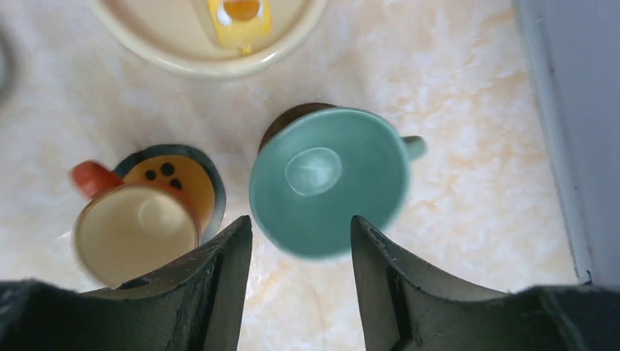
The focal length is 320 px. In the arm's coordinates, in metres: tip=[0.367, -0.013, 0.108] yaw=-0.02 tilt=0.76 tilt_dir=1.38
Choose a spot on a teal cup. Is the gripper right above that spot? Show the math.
Teal cup: at (332, 168)
Going straight down, the gripper lands at: (285, 193)
Error right in the image ~ 0.036 m
Error up in the image ~ 0.017 m
Image right, in the arm's axes = (cos(yaw), sin(yaw)) = (cos(-0.02), sin(-0.02)) = (1.000, -0.020)
Image up, in the arm's axes = (-sin(yaw), cos(yaw)) = (0.020, 1.000)
Move = error right * image right + error up * image up = 0.036 * (1.000, -0.020) + 0.017 * (0.020, 1.000) = (0.036, 0.016) m
Goal = tip + move = (0.367, -0.013) + (0.036, 0.016) = (0.403, 0.003) m
Distance to move = sqrt(0.036**2 + 0.016**2) = 0.039 m
Lined up (within 0.02 m)? 0.039 >= 0.02, so no
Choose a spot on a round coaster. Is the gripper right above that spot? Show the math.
Round coaster: at (175, 164)
Going straight down, the gripper lands at: (285, 193)
Error right in the image ~ -0.077 m
Error up in the image ~ 0.019 m
Image right, in the arm's axes = (cos(yaw), sin(yaw)) = (cos(-0.02), sin(-0.02)) = (1.000, -0.020)
Image up, in the arm's axes = (-sin(yaw), cos(yaw)) = (0.020, 1.000)
Move = error right * image right + error up * image up = -0.077 * (1.000, -0.020) + 0.019 * (0.020, 1.000) = (-0.077, 0.021) m
Goal = tip + move = (0.367, -0.013) + (-0.077, 0.021) = (0.290, 0.008) m
Distance to move = sqrt((-0.077)**2 + 0.021**2) = 0.080 m
Lined up (within 0.02 m)? 0.080 >= 0.02, so no
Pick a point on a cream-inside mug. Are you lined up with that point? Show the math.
Cream-inside mug: at (136, 230)
Going straight down, the gripper lands at: (285, 193)
Error right in the image ~ -0.088 m
Error up in the image ~ -0.013 m
Image right, in the arm's axes = (cos(yaw), sin(yaw)) = (cos(-0.02), sin(-0.02)) = (1.000, -0.020)
Image up, in the arm's axes = (-sin(yaw), cos(yaw)) = (0.020, 1.000)
Move = error right * image right + error up * image up = -0.088 * (1.000, -0.020) + (-0.013) * (0.020, 1.000) = (-0.088, -0.011) m
Goal = tip + move = (0.367, -0.013) + (-0.088, -0.011) = (0.279, -0.024) m
Distance to move = sqrt((-0.088)**2 + (-0.011)**2) = 0.089 m
Lined up (within 0.02 m)? 0.089 >= 0.02, so no
